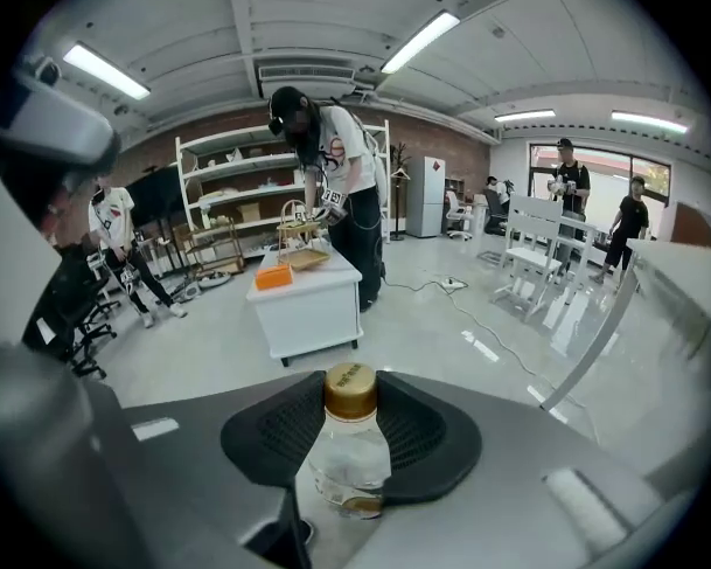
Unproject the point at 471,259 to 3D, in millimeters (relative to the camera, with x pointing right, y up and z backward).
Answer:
(1534, 323, -2110)

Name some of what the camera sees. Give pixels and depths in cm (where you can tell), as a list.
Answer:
- small clear plastic bottle (349, 453)
- person (329, 168): 95.5 cm

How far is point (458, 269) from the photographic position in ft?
6.134

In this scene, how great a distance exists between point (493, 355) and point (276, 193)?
310.2 cm

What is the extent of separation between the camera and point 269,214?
2517 mm

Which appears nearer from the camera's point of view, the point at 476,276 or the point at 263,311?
the point at 263,311

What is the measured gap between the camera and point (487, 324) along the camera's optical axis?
3.389ft

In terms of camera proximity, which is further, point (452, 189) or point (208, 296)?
point (452, 189)

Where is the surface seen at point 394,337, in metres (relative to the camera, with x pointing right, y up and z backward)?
(0.232, -0.317, -1.032)

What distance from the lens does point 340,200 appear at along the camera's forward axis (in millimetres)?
904

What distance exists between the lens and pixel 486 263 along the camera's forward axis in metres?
1.982

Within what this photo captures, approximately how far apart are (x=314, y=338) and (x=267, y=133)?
2.674 meters

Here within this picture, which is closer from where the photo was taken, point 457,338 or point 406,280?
point 457,338

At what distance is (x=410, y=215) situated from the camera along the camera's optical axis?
333.5 centimetres

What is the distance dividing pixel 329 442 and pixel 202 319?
1491mm

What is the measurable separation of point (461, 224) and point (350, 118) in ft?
12.024

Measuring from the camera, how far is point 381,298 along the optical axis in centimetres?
143.6

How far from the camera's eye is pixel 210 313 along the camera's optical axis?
135.4 centimetres
